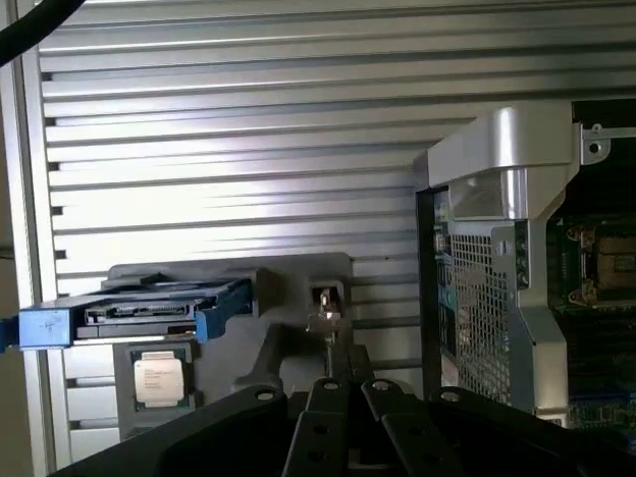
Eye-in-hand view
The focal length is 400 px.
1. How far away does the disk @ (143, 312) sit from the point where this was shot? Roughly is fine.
0.21m
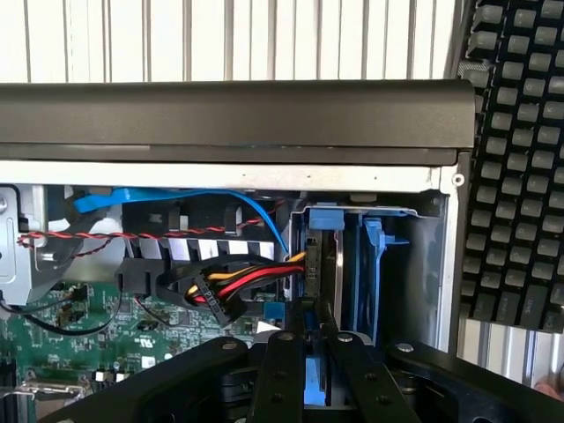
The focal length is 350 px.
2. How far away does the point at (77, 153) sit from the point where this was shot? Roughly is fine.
0.16m
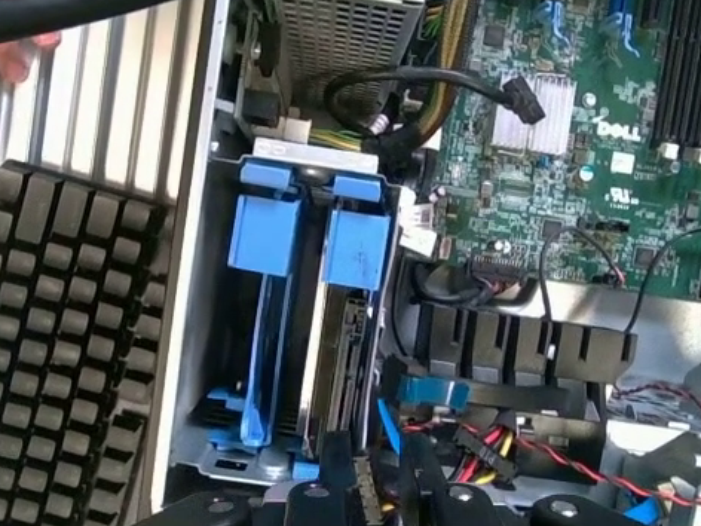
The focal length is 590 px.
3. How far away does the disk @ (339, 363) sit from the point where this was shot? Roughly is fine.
0.22m
